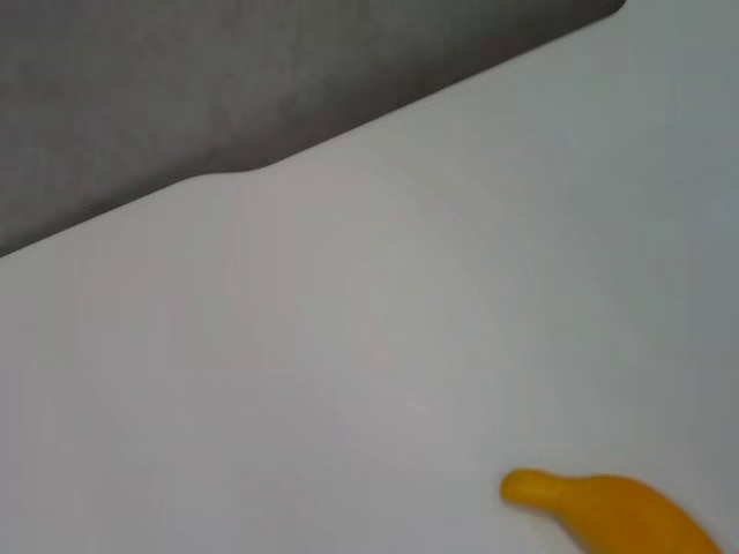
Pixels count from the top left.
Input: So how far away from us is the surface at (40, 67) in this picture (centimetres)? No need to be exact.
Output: 42 centimetres.
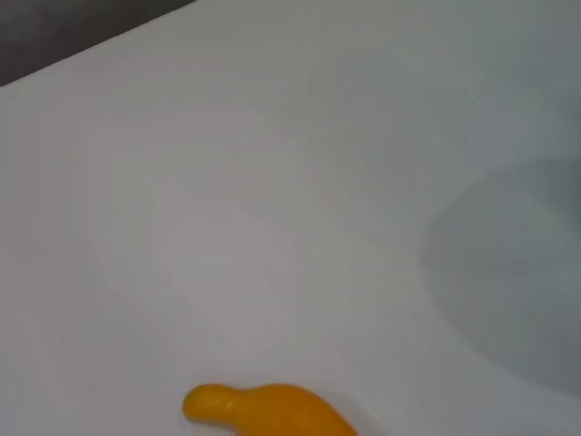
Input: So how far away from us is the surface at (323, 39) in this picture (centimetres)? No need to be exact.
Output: 41 centimetres.
